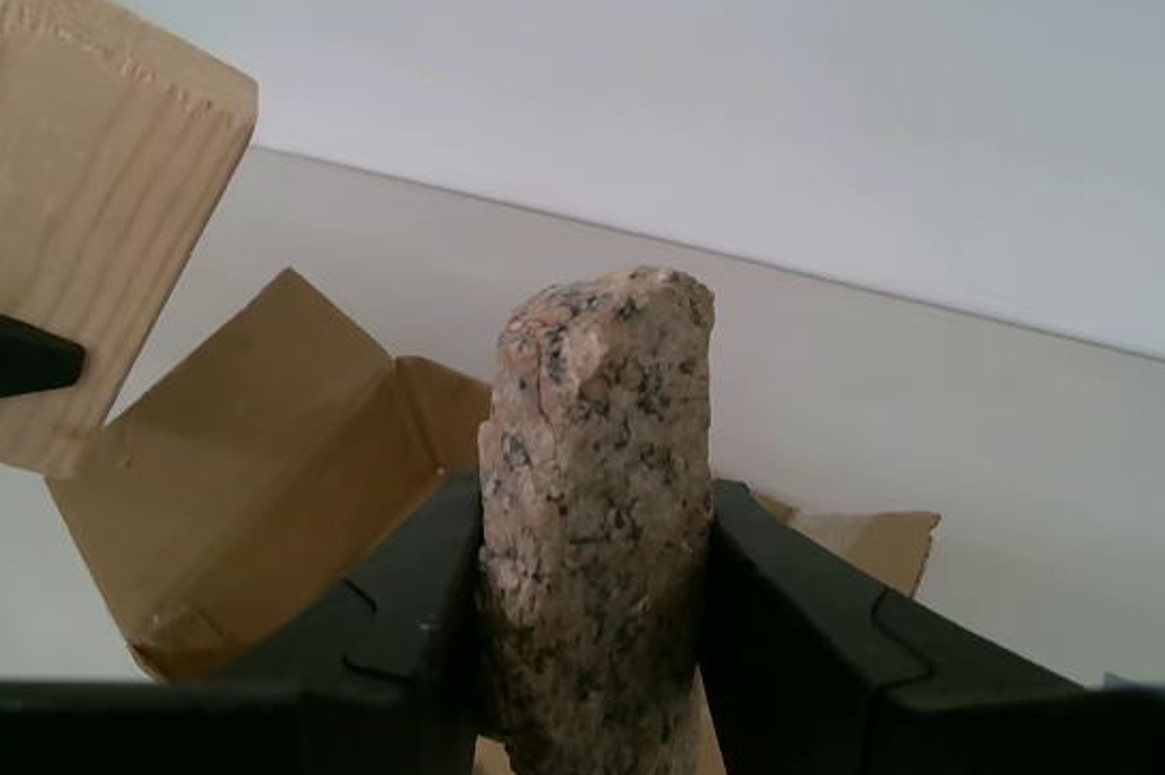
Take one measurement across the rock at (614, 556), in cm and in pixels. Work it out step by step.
True size: about 2.4 cm
Endpoints: (483, 555), (703, 558)
Size in the image = sqrt((703 - 483)^2 + (558 - 555)^2) = 220 px
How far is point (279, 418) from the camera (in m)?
0.408
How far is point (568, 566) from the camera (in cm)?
8.2
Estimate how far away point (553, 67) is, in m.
0.580
